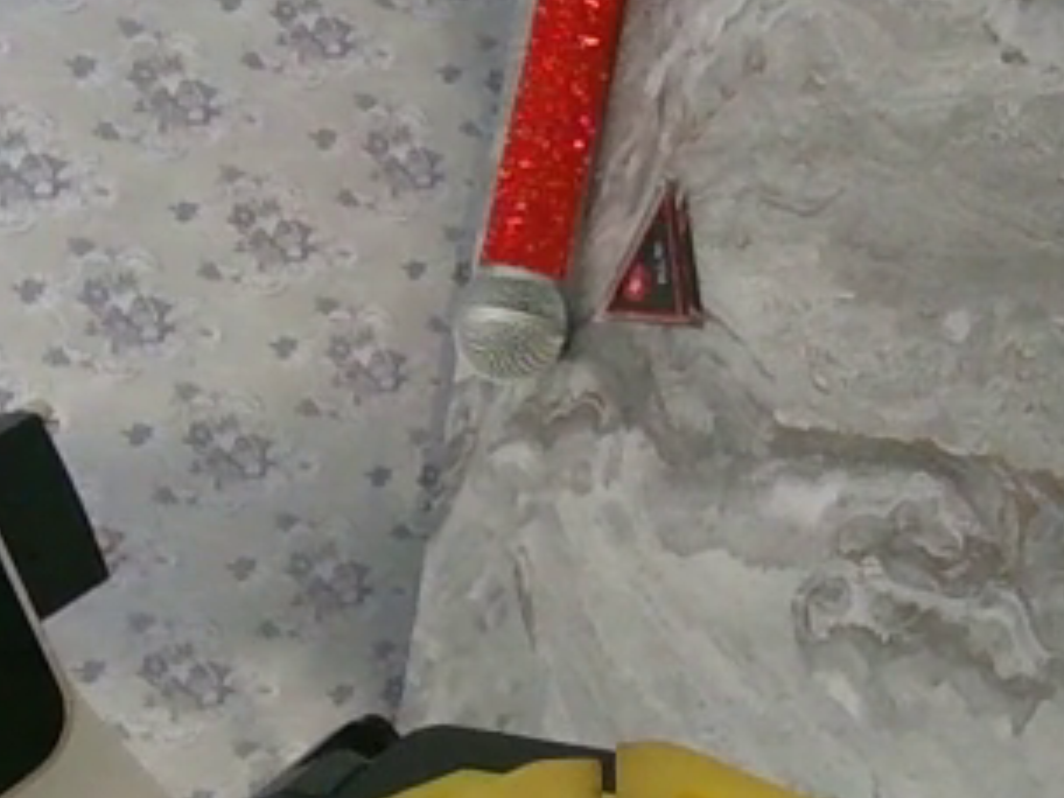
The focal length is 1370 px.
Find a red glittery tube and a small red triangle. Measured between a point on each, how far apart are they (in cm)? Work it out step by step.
Red glittery tube: pixel (512, 306), depth ≈ 58.3 cm
Small red triangle: pixel (652, 292), depth ≈ 54.7 cm
Gap across the image ≈ 5.8 cm
Depth gap = 58.3 − 54.7 = 3.6 cm
Straight-line distance = √(gap across the image² + depth gap²) = √(5.8² + 3.6²) = 6.8 cm
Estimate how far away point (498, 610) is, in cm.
61.4
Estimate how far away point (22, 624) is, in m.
0.148
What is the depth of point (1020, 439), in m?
0.374
